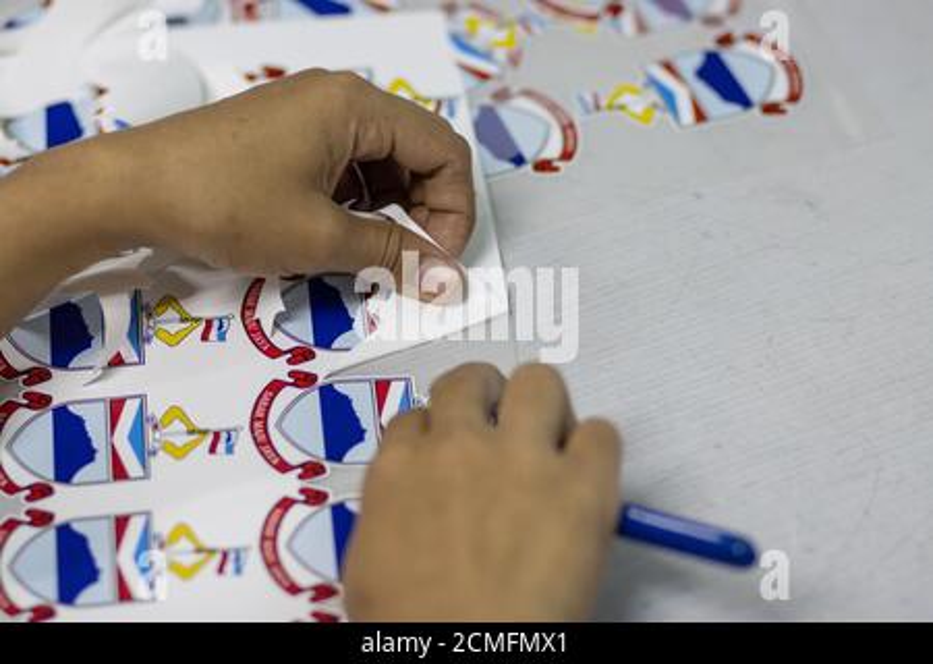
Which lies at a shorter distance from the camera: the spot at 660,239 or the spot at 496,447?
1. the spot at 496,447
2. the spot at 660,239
1
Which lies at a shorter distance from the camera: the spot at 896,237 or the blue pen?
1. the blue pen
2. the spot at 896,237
1
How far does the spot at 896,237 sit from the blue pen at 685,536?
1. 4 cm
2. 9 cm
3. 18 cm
3
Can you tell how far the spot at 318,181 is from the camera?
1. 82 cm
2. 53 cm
2
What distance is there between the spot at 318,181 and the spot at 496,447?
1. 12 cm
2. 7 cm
1
